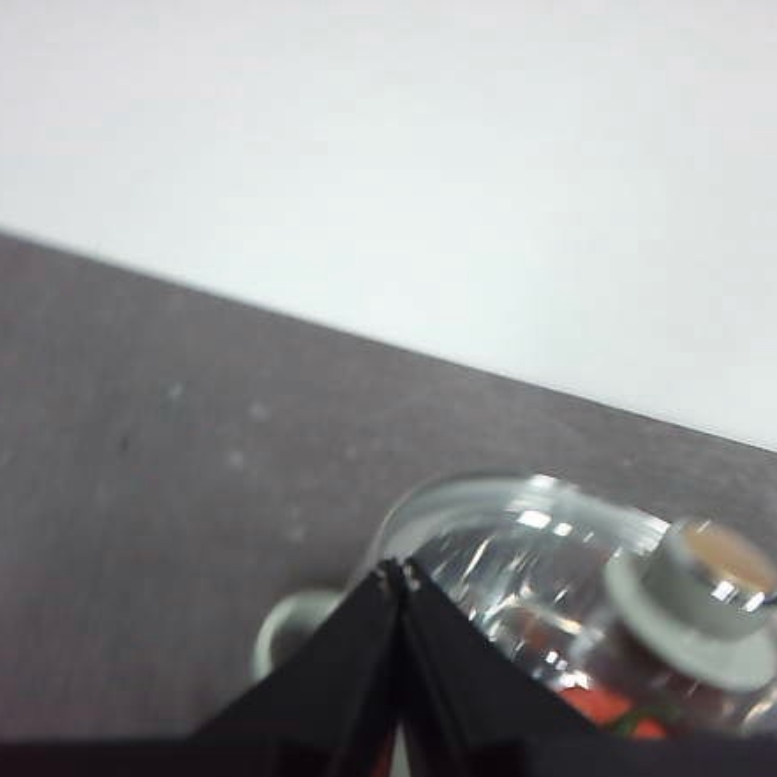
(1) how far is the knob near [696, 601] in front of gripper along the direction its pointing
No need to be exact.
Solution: The knob near [696, 601] is 5 in ahead.
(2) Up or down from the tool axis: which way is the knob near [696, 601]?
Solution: Move the gripper down.
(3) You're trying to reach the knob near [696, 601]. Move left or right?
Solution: Right for the knob near [696, 601].
